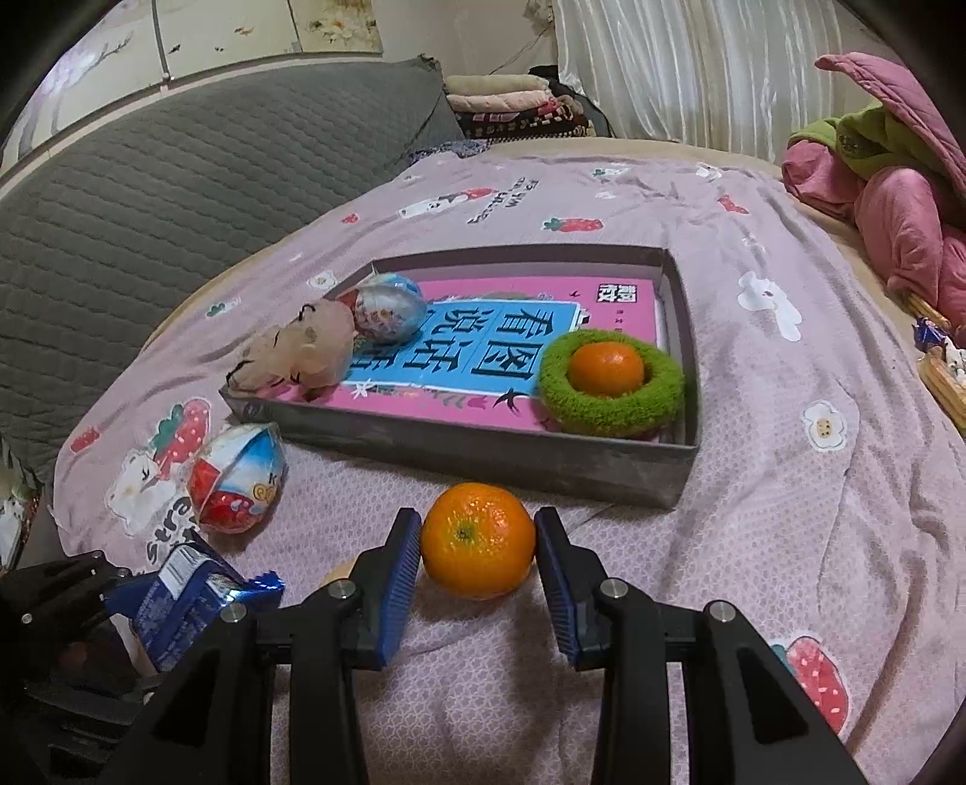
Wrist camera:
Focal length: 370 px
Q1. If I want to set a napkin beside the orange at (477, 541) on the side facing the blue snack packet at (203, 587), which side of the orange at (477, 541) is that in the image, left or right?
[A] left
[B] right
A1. A

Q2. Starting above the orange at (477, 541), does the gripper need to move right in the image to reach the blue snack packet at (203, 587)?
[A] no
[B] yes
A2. A

